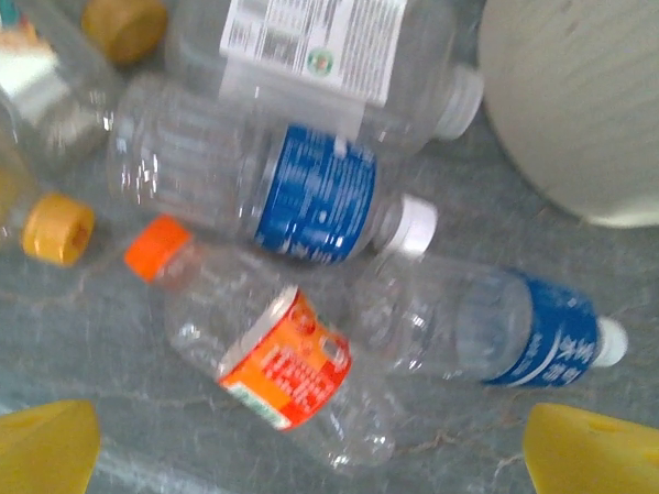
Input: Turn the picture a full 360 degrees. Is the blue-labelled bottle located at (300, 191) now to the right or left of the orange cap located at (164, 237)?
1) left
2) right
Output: 2
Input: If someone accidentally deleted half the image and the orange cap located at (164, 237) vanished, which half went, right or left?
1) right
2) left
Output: 2
